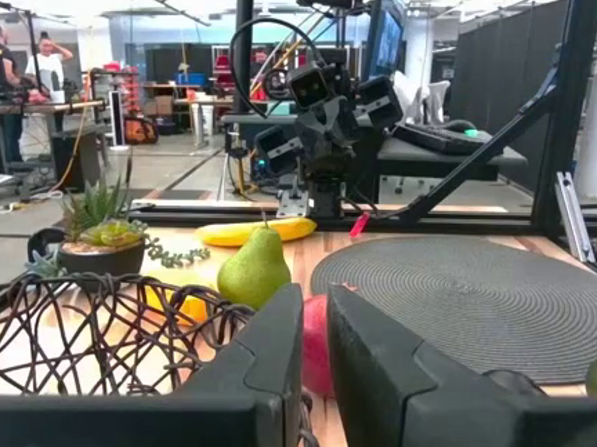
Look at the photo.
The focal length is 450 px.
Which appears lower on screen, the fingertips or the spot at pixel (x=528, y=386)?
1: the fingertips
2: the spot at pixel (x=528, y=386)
2

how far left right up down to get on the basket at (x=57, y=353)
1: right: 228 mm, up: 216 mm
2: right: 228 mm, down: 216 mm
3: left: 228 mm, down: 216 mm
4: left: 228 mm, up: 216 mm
3

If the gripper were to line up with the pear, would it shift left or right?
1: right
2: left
2

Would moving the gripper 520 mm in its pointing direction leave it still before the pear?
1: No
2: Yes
1

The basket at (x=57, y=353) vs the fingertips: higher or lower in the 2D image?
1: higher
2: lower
2

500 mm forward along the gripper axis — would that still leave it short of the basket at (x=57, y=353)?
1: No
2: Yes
1

